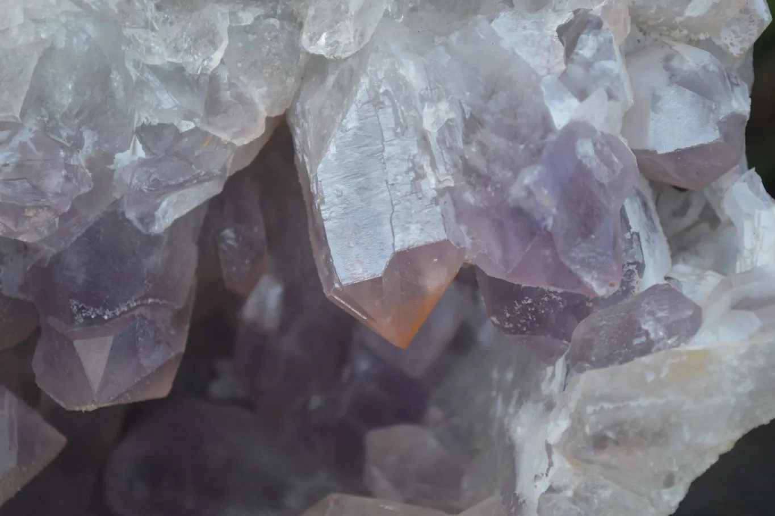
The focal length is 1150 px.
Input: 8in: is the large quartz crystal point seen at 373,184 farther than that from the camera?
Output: No.
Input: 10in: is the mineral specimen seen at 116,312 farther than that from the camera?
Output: No.
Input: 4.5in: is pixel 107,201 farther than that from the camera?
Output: Yes.
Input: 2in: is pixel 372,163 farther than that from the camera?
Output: Yes.
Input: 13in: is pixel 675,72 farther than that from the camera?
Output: No.
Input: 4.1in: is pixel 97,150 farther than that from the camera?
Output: Yes.
